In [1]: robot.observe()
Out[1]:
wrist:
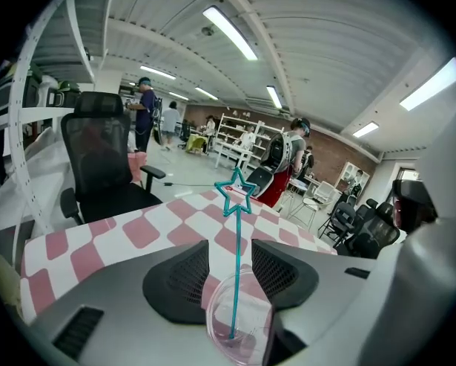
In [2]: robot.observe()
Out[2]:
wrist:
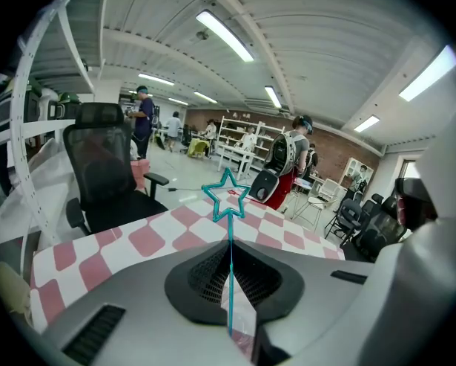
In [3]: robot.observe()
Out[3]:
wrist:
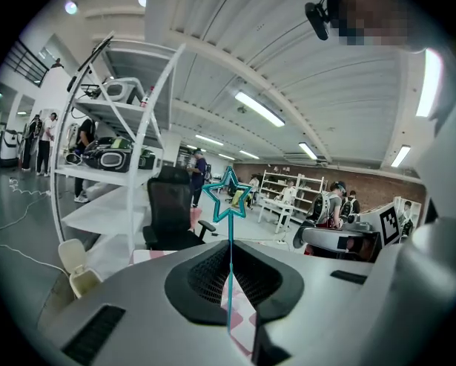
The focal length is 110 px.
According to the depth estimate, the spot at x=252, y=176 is 523 centimeters from the camera.
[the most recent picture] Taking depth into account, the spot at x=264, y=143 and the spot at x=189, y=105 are 306 centimeters apart.
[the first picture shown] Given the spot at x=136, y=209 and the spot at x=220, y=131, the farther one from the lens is the spot at x=220, y=131.
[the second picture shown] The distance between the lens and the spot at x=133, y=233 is 22 centimeters.
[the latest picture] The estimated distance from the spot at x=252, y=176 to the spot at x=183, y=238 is 458 centimeters.
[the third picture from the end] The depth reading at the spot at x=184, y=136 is 429 centimeters.
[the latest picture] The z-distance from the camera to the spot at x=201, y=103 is 269 centimeters.
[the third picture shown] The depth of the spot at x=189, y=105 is 282 centimeters.
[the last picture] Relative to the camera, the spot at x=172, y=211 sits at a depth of 111 centimeters.
